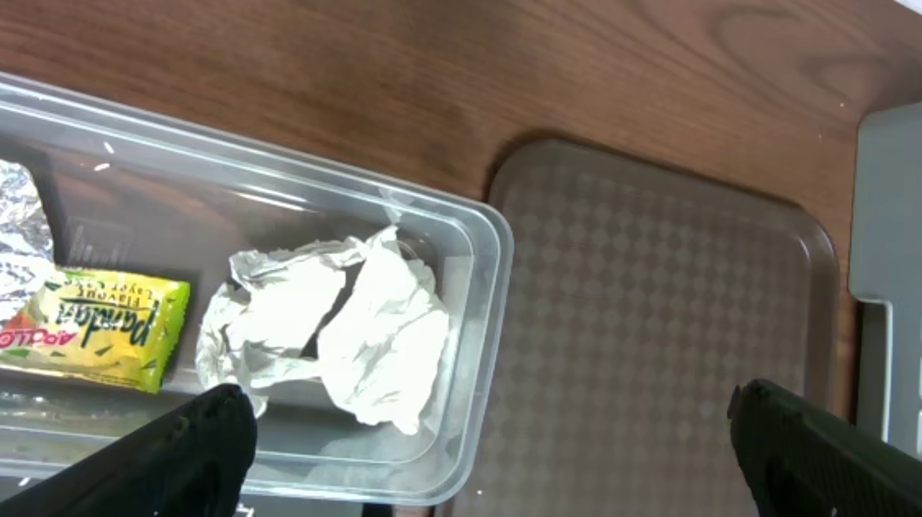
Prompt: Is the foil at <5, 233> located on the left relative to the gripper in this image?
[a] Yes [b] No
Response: a

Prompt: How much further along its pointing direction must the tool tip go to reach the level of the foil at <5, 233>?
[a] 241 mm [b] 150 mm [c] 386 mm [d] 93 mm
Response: b

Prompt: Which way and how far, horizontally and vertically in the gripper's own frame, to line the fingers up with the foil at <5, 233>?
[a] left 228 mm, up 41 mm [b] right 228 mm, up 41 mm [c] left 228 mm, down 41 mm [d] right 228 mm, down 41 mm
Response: c

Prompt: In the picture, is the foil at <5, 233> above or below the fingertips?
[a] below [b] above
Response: b

